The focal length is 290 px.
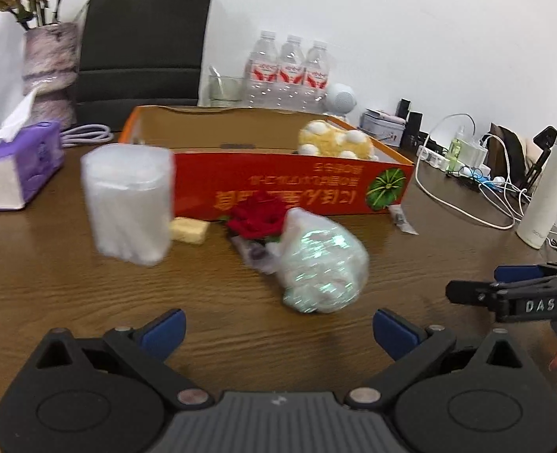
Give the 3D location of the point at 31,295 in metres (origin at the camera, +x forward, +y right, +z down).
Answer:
(0.155, -0.182, 0.048)

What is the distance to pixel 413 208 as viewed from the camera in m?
0.391

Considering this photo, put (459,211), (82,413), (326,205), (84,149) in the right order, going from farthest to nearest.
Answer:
(459,211) > (84,149) > (326,205) > (82,413)

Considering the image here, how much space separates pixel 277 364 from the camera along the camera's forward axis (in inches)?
6.29

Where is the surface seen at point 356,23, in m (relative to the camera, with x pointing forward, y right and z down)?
(0.591, 0.193, -0.511)

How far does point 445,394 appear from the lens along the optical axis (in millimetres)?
52

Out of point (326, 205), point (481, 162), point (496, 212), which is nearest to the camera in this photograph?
point (326, 205)

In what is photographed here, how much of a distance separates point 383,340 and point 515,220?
1.886ft

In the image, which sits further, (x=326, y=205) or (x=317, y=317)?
(x=326, y=205)

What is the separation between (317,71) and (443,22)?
1.546ft

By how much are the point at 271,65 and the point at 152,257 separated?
1.722 feet

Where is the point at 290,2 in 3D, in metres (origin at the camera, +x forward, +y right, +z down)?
(0.533, 0.027, -0.514)

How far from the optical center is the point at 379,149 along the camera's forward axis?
381 millimetres

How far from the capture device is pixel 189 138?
0.426 metres

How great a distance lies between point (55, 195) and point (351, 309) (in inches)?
13.17

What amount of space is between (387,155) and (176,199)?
27.2 centimetres

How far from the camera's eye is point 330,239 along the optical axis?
0.649 ft

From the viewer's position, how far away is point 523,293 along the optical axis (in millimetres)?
136

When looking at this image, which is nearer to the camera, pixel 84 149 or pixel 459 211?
pixel 84 149

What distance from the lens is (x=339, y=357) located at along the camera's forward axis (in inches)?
6.66

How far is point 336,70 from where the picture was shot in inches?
25.94

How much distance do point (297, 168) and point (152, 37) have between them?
415mm

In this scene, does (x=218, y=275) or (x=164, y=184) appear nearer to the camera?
(x=164, y=184)
